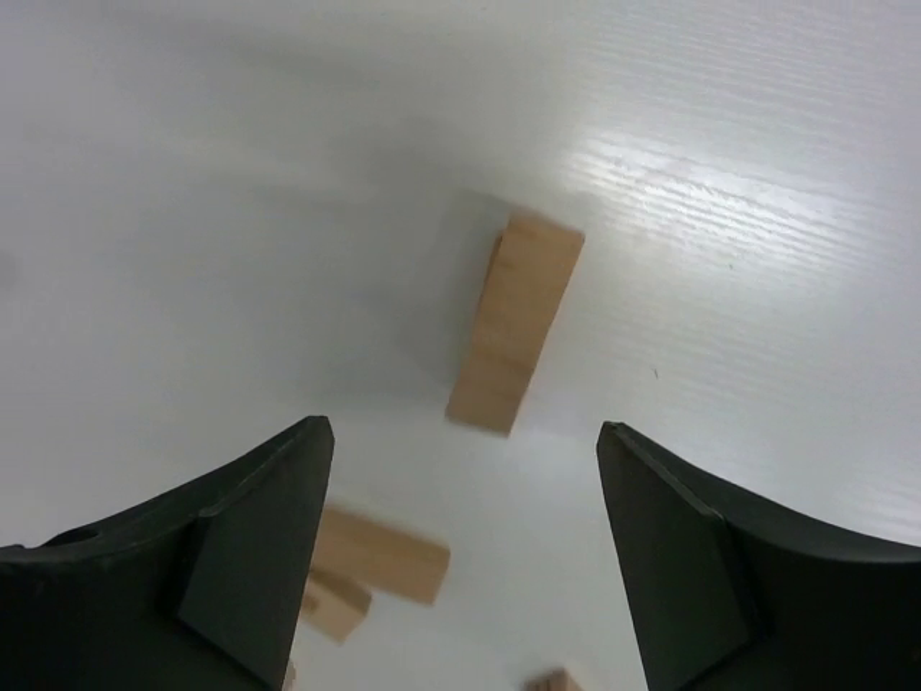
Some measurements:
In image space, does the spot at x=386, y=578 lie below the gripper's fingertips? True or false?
True.
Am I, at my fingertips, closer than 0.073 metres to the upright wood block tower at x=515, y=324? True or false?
True.
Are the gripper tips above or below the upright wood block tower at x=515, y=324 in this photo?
Below.
